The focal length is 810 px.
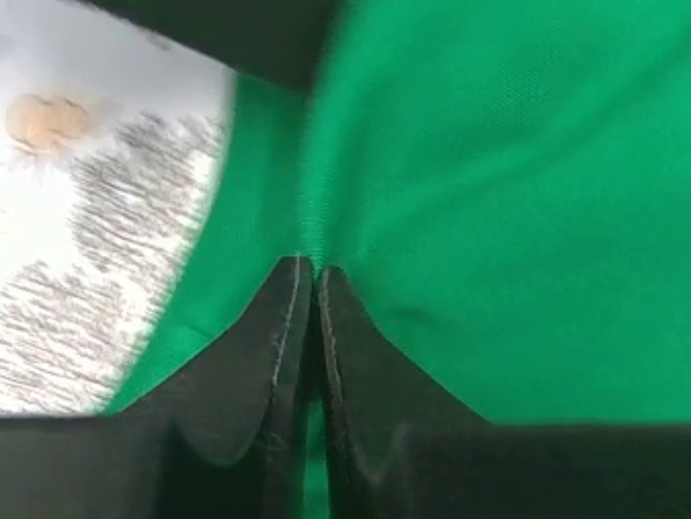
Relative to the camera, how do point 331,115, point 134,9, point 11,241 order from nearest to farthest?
point 134,9
point 331,115
point 11,241

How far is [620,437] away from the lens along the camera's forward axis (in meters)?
0.034

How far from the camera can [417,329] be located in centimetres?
17.5

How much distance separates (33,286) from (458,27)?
11.2cm

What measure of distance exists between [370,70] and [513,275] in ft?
0.174

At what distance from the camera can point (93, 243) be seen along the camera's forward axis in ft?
0.604

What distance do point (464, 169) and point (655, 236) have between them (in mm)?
44

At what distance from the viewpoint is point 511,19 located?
0.564 ft

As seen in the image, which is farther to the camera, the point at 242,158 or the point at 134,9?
the point at 242,158

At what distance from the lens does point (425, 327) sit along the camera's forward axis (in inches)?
6.88

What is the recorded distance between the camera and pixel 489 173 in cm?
17.2

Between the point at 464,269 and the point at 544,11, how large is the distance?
0.193ft

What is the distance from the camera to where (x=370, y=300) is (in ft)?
0.565

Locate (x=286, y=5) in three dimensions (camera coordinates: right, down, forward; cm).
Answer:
(-1.1, -4.6, 14.3)

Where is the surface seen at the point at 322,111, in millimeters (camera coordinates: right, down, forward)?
(-5, -31, 165)

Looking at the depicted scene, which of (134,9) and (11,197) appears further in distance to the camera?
(11,197)

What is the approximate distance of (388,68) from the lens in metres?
0.166

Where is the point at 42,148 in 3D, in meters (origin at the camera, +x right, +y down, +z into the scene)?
(-0.071, -0.026, 0.183)

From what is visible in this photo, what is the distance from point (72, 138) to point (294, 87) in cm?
6.0

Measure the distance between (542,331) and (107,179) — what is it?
10.3cm

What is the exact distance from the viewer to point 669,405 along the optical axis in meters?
0.180

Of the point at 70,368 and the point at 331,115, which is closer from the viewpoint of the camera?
the point at 331,115

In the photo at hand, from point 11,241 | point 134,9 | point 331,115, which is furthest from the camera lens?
point 11,241
